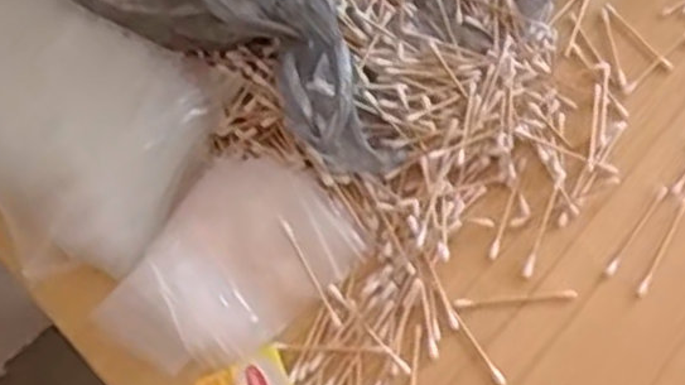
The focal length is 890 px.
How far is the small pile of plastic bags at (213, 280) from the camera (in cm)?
52.5
